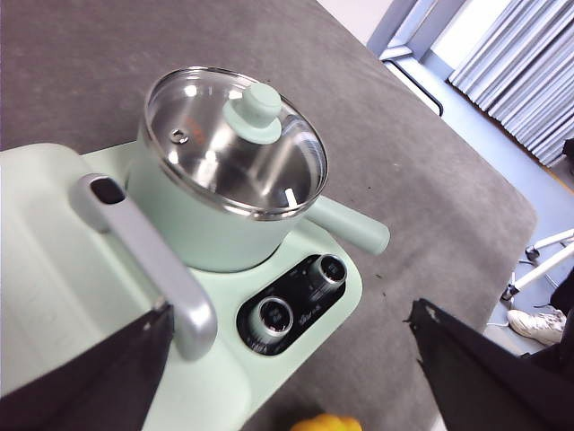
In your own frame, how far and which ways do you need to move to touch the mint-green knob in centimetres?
3.2 left, then 3.5 up, then 20.7 forward
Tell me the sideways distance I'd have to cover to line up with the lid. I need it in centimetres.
4.9 left
